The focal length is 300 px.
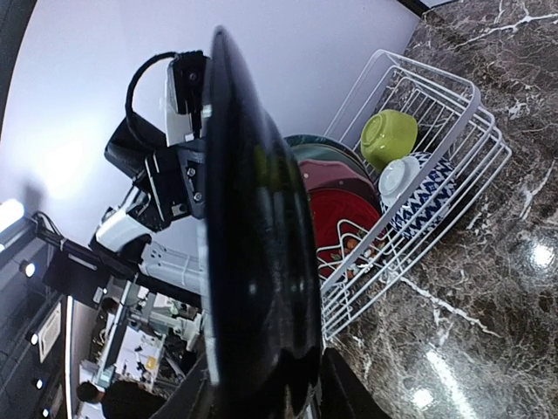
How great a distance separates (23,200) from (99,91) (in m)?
0.434

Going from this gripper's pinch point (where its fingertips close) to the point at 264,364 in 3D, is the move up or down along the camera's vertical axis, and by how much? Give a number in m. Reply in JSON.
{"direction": "up", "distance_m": 0.016}

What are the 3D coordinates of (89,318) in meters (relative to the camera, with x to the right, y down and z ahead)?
(-3.114, 1.853, 4.257)

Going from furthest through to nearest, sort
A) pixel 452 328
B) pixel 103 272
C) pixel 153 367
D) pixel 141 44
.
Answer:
1. pixel 153 367
2. pixel 103 272
3. pixel 141 44
4. pixel 452 328

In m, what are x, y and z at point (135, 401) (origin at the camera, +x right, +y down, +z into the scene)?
(-1.147, 1.627, 1.999)

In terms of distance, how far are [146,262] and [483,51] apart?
2.321 feet

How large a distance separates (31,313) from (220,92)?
5400 mm

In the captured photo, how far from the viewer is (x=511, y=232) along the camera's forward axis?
0.761 feet

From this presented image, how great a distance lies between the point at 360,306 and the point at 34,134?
88.9 cm

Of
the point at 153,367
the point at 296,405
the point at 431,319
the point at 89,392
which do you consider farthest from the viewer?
the point at 153,367

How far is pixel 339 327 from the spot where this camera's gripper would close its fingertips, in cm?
39.1

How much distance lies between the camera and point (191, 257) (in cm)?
58.4

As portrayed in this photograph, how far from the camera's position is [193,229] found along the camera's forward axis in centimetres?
75.8

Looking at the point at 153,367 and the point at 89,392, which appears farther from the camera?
the point at 153,367

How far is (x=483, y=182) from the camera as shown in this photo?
0.288 m

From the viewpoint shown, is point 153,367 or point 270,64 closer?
point 270,64

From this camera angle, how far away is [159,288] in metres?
0.821

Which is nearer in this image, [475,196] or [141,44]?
[475,196]

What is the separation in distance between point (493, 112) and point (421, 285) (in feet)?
0.799

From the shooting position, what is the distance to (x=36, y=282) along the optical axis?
3590mm

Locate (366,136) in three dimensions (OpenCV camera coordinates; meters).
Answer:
(0.159, -0.121, 0.468)

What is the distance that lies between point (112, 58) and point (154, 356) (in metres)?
3.695

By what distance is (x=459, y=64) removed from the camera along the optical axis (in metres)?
0.385

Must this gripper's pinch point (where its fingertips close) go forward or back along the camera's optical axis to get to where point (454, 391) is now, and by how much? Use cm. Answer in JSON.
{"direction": "forward", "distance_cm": 12.2}

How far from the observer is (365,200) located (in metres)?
0.388

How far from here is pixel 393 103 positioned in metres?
0.560

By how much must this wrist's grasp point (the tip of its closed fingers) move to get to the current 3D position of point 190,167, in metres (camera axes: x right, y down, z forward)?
(-0.065, -0.087, 0.141)
